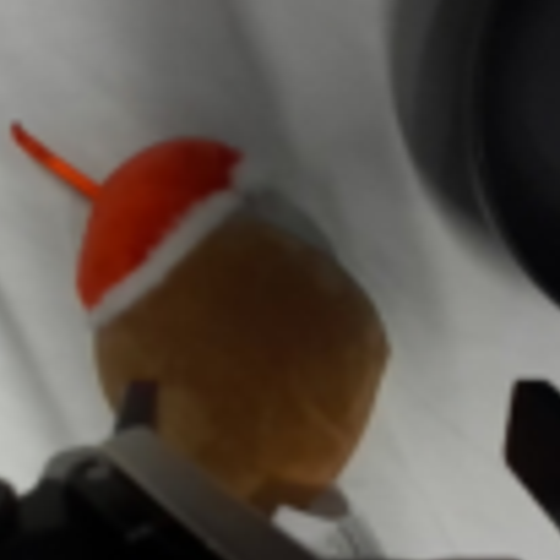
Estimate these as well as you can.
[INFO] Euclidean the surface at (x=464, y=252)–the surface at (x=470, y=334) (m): 0.036
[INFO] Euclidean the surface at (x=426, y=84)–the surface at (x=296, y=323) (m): 0.118
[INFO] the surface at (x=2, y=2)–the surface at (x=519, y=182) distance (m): 0.205
